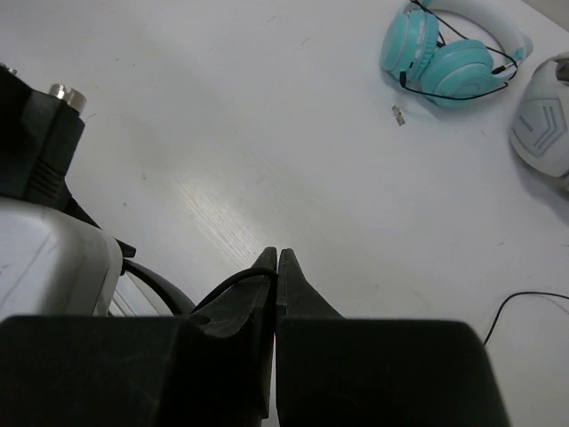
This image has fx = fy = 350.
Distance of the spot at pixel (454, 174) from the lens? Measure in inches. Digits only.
17.2
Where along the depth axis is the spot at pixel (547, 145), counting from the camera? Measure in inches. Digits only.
15.0
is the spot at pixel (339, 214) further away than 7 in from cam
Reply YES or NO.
YES
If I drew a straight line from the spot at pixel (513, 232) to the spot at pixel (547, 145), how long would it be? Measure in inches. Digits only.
4.1
